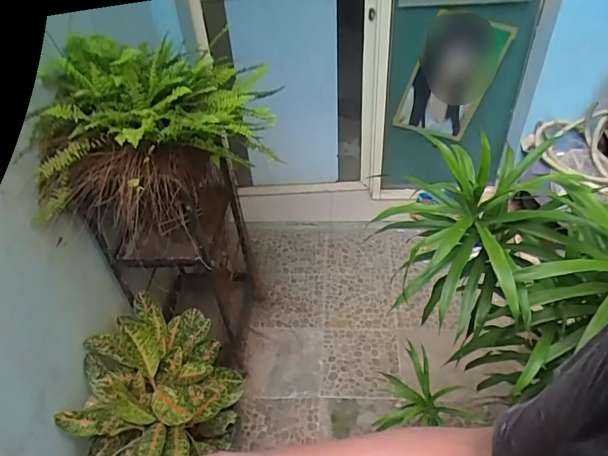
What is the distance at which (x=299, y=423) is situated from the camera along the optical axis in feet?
5.338

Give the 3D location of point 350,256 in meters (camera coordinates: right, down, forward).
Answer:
(0.225, 0.135, 2.234)

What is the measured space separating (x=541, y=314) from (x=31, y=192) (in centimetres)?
110.1

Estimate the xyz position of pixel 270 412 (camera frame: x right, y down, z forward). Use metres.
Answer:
(-0.122, 0.671, 1.690)

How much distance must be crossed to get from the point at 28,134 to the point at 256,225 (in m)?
1.470

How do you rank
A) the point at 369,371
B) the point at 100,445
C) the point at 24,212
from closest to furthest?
the point at 24,212
the point at 100,445
the point at 369,371

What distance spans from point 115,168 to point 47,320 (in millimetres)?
396

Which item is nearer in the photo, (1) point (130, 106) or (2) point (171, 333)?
(1) point (130, 106)

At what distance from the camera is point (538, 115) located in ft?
6.210

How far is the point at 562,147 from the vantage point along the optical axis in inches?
70.97

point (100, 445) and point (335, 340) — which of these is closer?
point (100, 445)

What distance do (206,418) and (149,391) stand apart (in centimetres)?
19.7

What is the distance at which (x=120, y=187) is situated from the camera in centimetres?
109.9

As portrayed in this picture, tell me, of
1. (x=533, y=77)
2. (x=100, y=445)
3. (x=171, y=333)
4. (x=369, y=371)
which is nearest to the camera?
(x=100, y=445)

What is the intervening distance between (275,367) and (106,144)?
109.6cm

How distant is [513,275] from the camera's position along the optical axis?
69.1cm

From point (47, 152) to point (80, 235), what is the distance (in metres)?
0.231

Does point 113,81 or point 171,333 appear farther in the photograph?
point 171,333

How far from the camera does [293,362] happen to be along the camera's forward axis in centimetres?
181.8

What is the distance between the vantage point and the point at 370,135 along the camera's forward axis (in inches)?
94.69

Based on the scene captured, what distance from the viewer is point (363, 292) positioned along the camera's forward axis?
208.1 cm

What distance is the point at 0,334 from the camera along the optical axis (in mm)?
944

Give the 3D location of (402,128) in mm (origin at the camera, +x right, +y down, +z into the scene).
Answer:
(494, -497, 2316)
